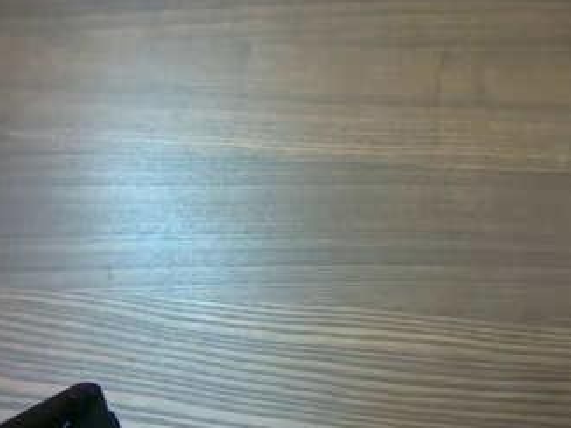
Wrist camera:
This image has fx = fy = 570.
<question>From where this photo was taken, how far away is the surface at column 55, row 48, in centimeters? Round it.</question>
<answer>It's about 54 cm away.</answer>
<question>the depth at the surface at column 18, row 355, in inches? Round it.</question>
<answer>The surface at column 18, row 355 sits about 20 in away.</answer>
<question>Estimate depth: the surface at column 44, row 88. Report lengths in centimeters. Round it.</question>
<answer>Estimated at 54 cm.</answer>
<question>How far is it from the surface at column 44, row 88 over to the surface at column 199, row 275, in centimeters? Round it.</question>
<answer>22 cm</answer>
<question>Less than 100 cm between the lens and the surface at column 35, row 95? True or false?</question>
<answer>true</answer>
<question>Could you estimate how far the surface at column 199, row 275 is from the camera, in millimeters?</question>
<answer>Roughly 481 mm from the viewpoint.</answer>
